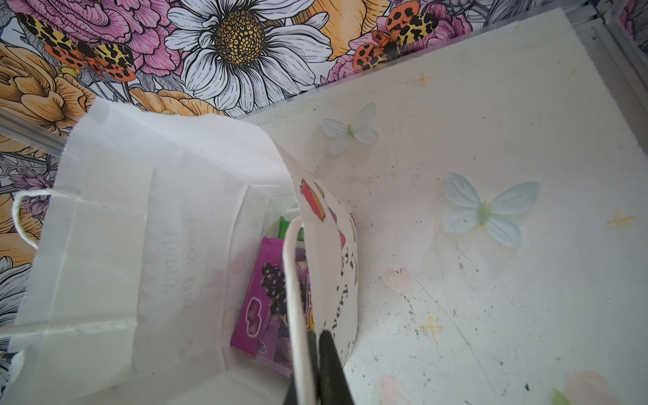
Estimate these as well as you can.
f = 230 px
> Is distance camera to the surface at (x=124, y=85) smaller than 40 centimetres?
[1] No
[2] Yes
1
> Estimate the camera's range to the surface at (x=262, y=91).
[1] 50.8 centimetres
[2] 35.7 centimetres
1
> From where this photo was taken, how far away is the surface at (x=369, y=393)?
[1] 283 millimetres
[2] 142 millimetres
1
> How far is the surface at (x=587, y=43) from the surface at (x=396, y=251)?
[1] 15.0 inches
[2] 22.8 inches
1
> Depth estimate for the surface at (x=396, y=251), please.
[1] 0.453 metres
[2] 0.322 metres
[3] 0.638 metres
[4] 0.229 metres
2
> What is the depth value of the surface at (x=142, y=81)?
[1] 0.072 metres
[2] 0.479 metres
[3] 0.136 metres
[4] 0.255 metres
2
